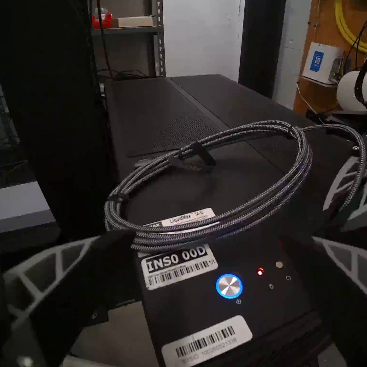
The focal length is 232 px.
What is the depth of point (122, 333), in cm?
66.9
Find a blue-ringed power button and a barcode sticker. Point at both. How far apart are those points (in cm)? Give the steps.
Blue-ringed power button: at (228, 286), depth ≈ 15.2 cm
Barcode sticker: at (207, 342), depth ≈ 12.1 cm
Difference across the image ≈ 2.4 cm
Depth difference = 15.2 - 12.1 = 3.1 cm
Straight-line distance = √(difference across the image² + depth difference²) = √(2.4² + 3.1²) = 3.9 cm
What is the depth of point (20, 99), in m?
0.325
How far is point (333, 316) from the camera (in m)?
0.071
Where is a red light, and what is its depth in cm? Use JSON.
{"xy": [260, 272], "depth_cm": 16.1}
